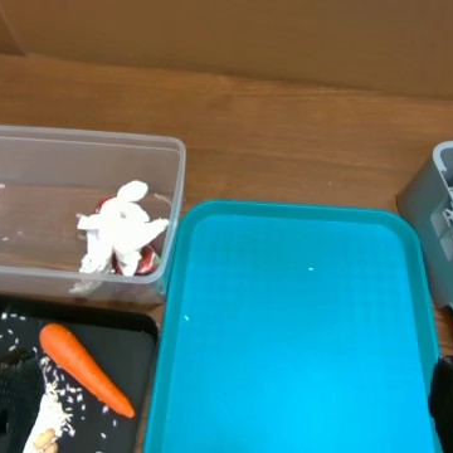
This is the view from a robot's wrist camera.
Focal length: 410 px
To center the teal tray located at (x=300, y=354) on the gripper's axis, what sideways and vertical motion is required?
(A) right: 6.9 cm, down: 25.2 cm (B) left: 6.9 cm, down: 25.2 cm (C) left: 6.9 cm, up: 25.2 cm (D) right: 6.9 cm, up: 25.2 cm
A
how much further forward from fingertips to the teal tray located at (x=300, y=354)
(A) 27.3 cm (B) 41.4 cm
A
